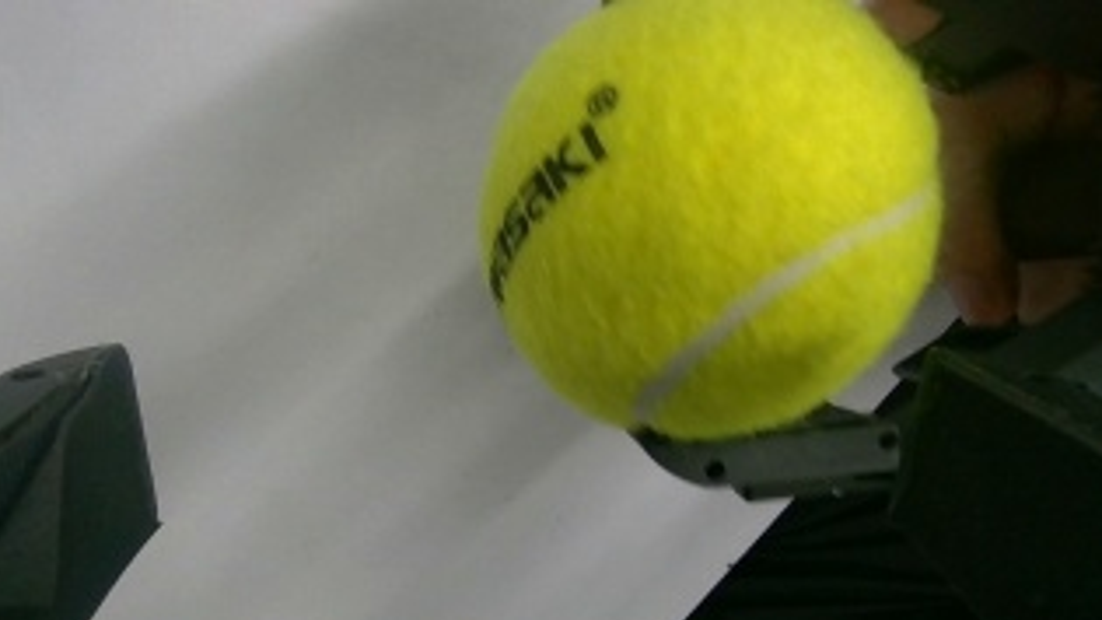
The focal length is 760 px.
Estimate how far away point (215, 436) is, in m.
0.168
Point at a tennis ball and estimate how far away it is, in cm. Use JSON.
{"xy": [715, 204], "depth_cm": 8.7}
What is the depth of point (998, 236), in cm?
16.4
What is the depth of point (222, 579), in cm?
17.3
